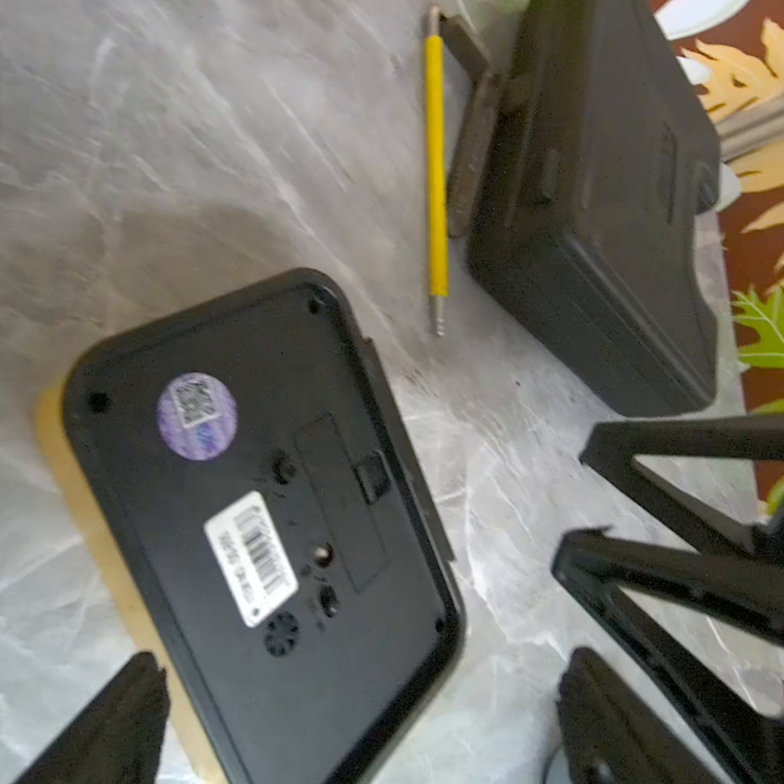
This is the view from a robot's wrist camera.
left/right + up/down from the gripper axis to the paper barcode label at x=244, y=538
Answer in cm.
Left: 3.4 cm, down: 2.3 cm
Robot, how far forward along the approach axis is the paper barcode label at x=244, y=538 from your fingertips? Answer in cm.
6.0 cm
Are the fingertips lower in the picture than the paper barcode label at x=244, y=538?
Yes
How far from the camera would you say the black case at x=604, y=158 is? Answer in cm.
28.9 cm
